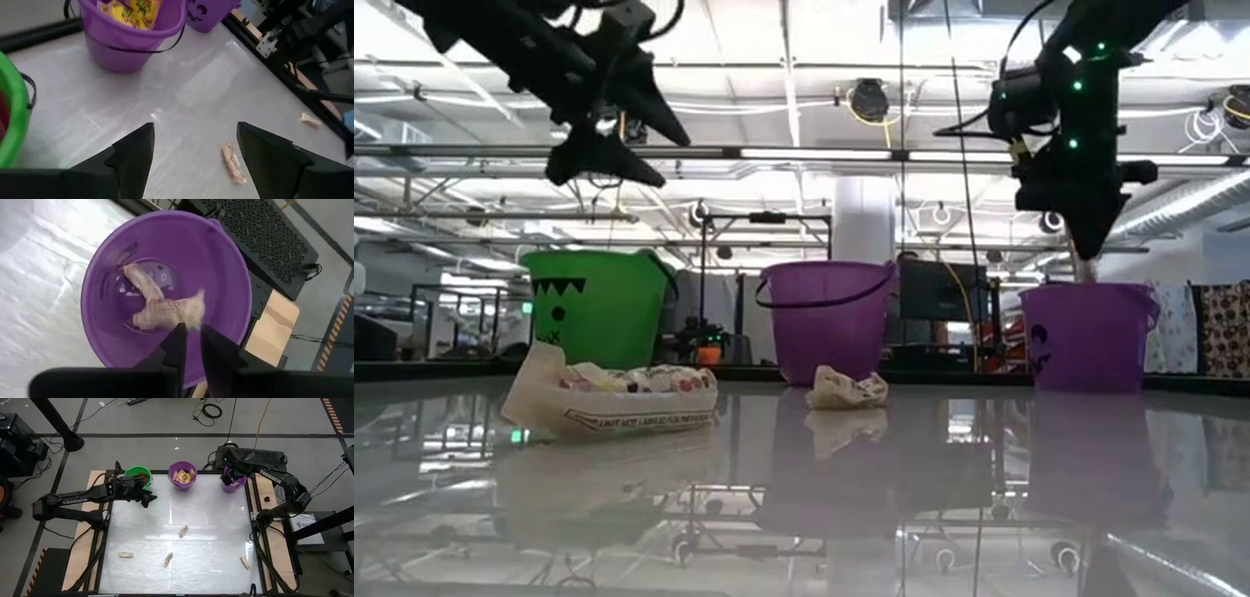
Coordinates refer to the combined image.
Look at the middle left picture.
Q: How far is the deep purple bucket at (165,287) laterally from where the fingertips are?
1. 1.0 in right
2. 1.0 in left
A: 2.
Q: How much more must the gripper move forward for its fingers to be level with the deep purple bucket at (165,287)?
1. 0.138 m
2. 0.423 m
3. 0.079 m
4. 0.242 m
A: 1.
